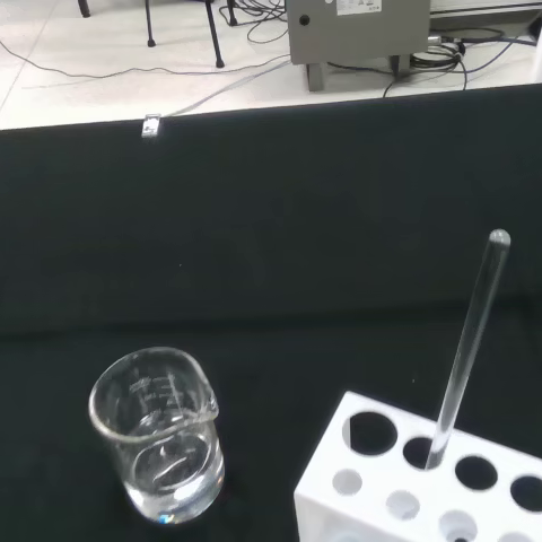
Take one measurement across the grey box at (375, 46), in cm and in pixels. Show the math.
Actual size ≈ 44.5 cm
Opposite edges: (289, 46), (427, 46)
Apparent size = 427 - 289 = 138 px
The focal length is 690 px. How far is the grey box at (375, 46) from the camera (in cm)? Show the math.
Distance = focal length × actual size / apparent size = 690 × 44.5 / 138 = 222.5 cm
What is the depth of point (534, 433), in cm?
47.5
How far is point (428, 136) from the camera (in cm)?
75.0
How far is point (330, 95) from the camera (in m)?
2.31
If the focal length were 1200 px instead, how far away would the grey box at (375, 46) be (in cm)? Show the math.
Distance = focal length × actual size / apparent size = 1200 × 44.5 / 138 = 387.0 cm
